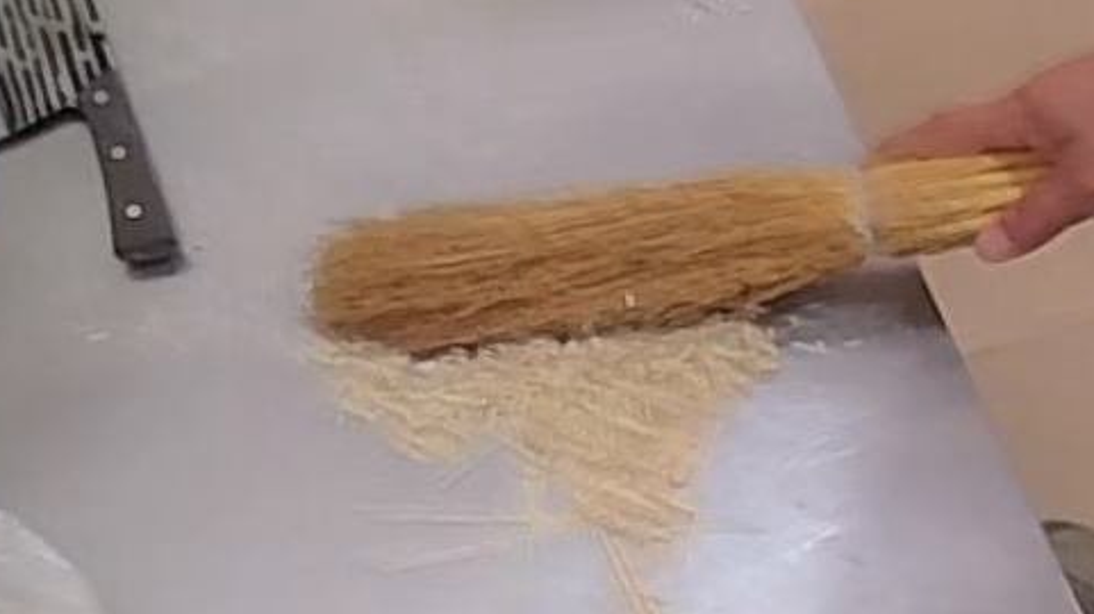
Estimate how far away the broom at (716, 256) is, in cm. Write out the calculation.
Endpoints: (308, 284), (1016, 203)
Real size: about 35.3 cm
Apparent size = sqrt((1016 - 308)^2 + (284 - 203)^2) = 713 px
Focal length: about 1390 px
Depth = focal length * real size / apparent size = 1390 * 35.3 / 713 = 68.8 cm
